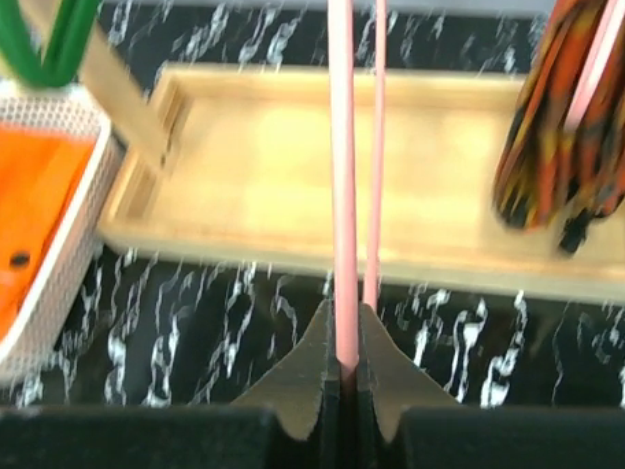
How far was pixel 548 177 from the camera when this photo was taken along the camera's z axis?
377 millimetres

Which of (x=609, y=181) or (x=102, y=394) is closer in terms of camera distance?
(x=609, y=181)

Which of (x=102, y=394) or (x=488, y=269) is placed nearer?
(x=488, y=269)

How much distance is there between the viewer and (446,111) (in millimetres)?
633

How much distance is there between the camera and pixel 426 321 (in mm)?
528

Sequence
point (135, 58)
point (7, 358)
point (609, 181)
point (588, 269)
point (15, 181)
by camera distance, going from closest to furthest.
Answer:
point (609, 181) < point (588, 269) < point (7, 358) < point (15, 181) < point (135, 58)

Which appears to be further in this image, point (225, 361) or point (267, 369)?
point (225, 361)

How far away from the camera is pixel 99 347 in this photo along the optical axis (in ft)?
1.923

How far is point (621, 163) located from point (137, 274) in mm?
500

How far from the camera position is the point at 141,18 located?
0.834m

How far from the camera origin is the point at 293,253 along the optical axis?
549 mm

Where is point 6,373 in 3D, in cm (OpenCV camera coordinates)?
(-30.5, 13.9, 55.3)

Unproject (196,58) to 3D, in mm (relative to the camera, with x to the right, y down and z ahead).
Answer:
(-161, -247, 771)

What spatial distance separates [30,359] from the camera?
0.565 m

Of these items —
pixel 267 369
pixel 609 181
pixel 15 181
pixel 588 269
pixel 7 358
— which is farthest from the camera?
pixel 15 181

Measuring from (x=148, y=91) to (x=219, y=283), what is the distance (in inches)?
12.68

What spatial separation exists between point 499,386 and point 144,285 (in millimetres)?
391

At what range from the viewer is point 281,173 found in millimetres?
642

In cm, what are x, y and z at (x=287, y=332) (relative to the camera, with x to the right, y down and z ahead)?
(-2.5, 10.1, 55.3)

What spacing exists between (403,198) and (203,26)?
423mm

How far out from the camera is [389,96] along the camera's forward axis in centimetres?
63.5

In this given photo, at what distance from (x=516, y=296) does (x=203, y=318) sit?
1.065ft

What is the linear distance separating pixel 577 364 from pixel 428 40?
0.451m
